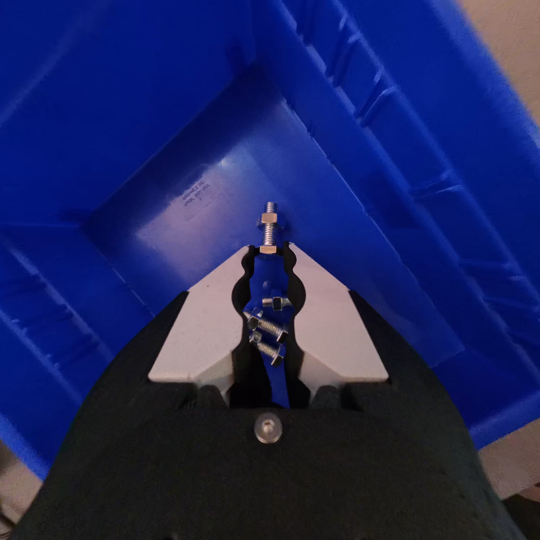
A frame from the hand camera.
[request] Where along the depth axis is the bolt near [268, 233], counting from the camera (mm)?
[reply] 145
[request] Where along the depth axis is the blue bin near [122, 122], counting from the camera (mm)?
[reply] 132
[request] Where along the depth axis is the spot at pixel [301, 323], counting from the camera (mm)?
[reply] 79
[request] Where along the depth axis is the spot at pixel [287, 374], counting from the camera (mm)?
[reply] 186
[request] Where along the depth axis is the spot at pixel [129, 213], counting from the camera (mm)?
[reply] 177
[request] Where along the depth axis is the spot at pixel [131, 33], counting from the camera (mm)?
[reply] 101
